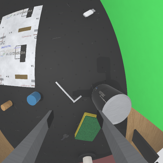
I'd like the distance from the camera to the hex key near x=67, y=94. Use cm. It's about 25.1cm away.
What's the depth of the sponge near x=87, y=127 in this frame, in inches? 10.0in, roughly.
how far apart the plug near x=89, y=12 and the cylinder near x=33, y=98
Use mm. Roughly 310mm in a straight line.
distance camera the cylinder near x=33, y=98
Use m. 0.210m, roughly.
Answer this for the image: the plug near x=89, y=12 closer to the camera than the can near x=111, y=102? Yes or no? no
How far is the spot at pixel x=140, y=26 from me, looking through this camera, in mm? About 373mm from the camera.
